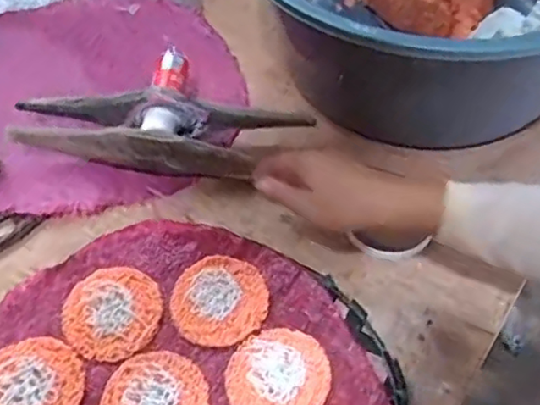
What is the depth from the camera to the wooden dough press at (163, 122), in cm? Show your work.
Edge pixels: (9, 136), (314, 120)
Physical span across the view ≈ 30.8 cm
Span in pixels = √((314 − 9)² + (136 − 120)²) = 305 px
Focal length ≈ 620 px
Distance from the camera = focal length × physical span ÷ span in pixels = 620 × 30.8 ÷ 305 = 62.6 cm
